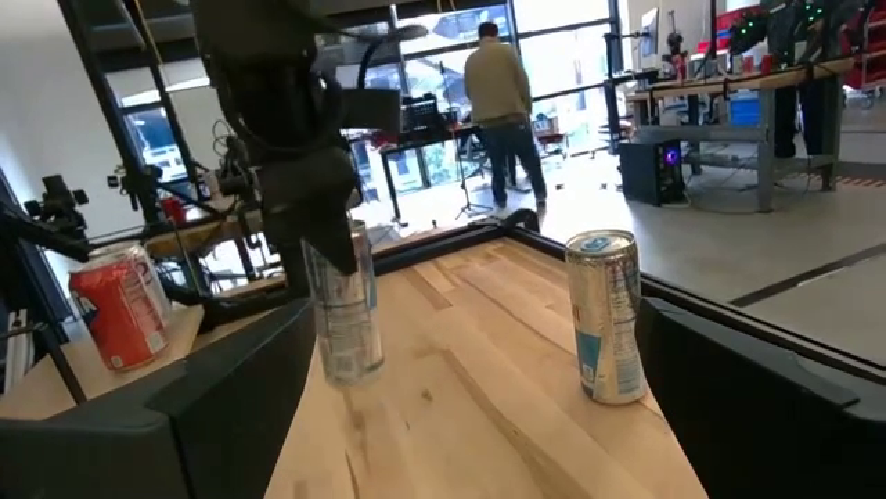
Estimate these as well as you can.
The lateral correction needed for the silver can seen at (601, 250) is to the right.
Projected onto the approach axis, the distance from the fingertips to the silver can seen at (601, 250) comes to 21.1 cm.
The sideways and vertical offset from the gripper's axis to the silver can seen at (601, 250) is 10.5 cm to the right and 5.8 cm down.
